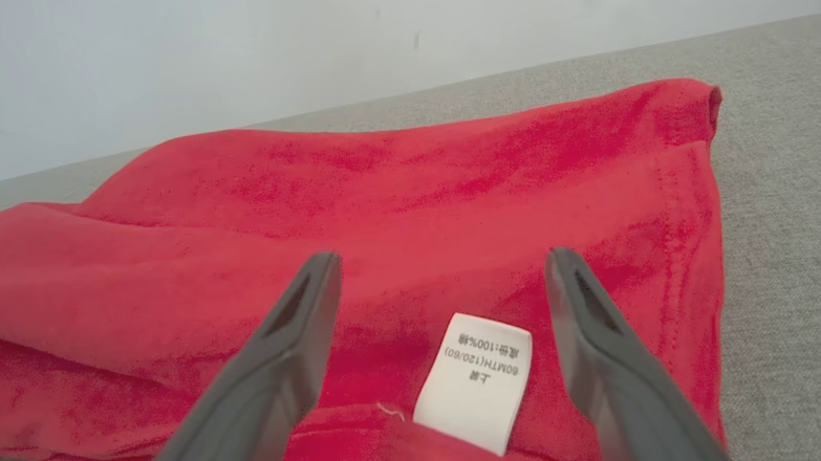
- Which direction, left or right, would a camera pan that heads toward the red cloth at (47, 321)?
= left
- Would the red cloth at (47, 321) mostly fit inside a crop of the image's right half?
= no
